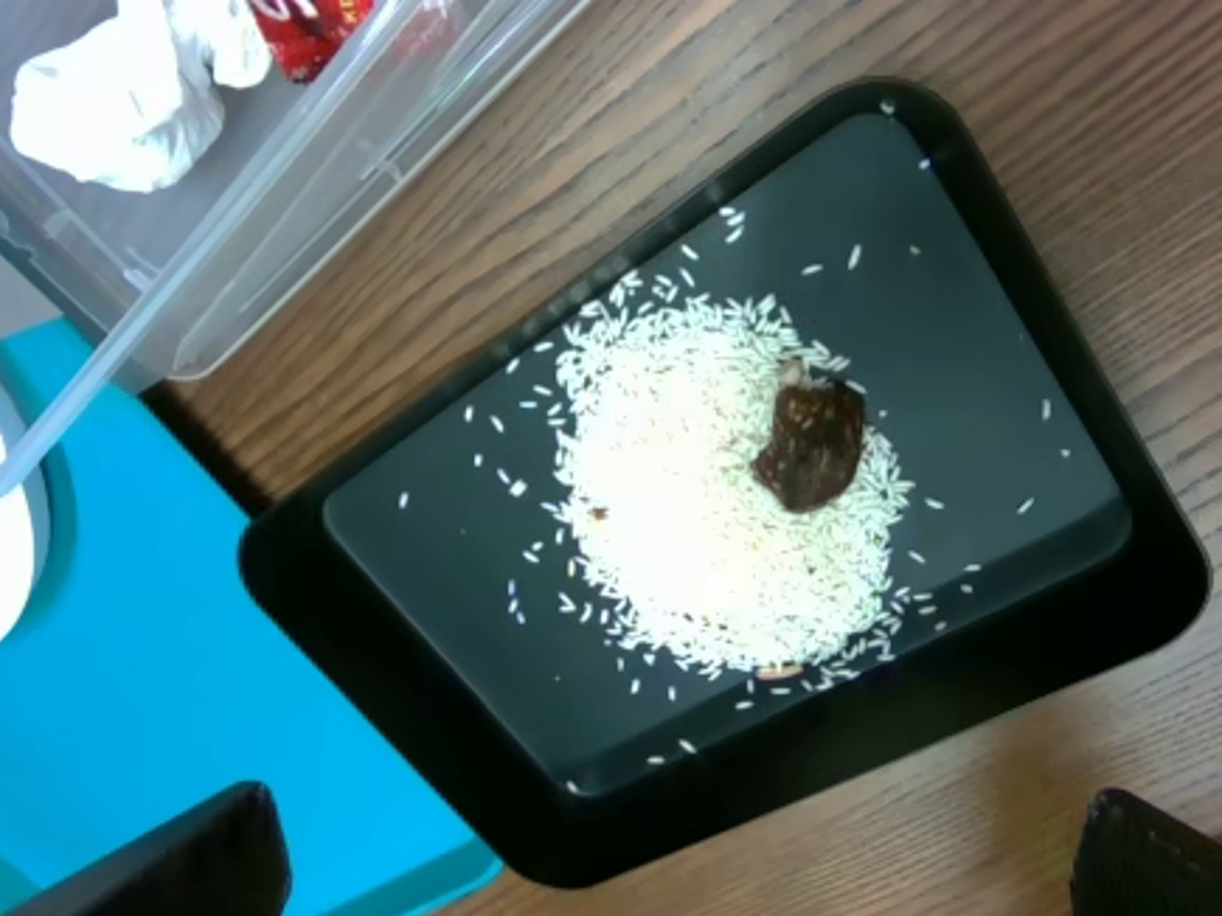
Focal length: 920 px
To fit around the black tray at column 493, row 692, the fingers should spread 19.3 cm.
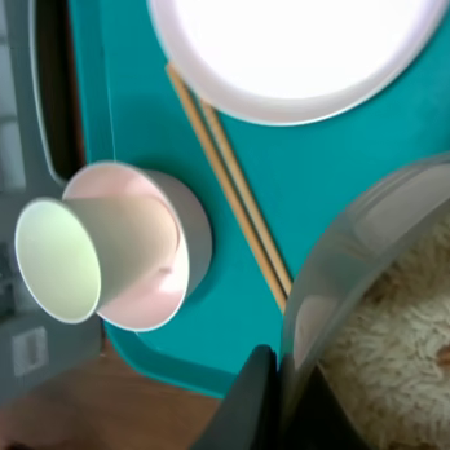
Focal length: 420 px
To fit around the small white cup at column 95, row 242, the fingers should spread 6.8 cm.
